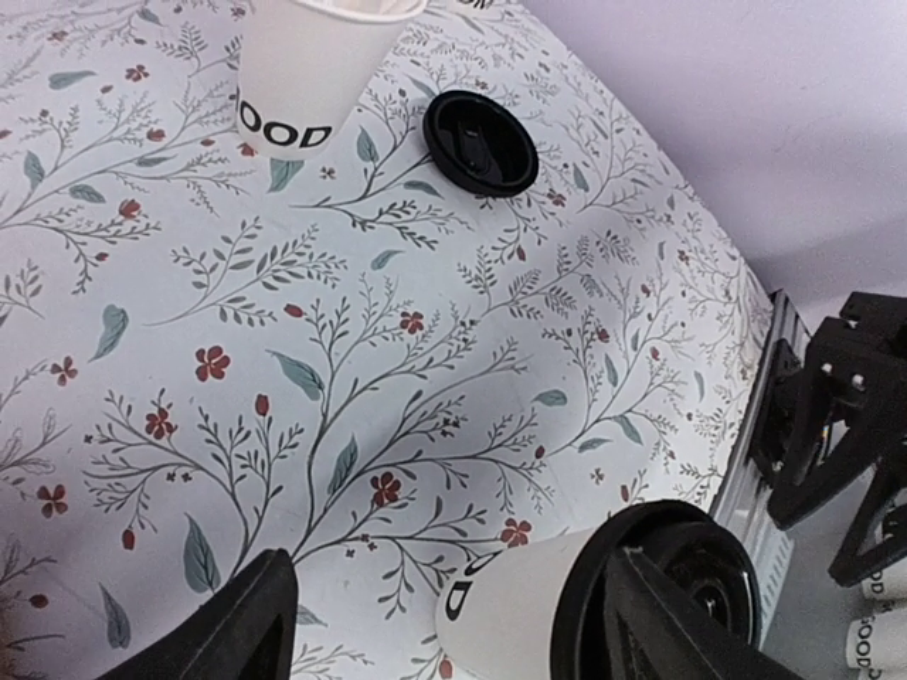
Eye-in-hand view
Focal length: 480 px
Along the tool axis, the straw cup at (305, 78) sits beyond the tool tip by 168 millimeters.
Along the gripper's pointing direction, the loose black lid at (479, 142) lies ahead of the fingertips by 297 millimeters.
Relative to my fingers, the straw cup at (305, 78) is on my left.
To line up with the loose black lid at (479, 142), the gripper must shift right.
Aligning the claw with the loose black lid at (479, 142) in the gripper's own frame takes 20 millimeters to the right and 69 millimeters up.
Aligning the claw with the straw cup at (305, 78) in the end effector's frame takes 69 millimeters to the left and 109 millimeters up.
